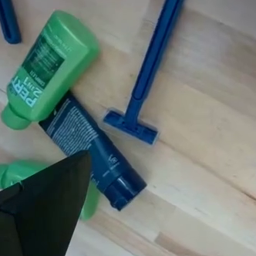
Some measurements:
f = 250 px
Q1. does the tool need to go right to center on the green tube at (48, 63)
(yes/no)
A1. No.

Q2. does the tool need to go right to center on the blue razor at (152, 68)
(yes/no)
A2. No.

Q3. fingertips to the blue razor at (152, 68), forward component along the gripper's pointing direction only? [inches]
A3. 2.6 in forward.

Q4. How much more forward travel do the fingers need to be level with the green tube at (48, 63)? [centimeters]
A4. Approx. 7.2 cm.

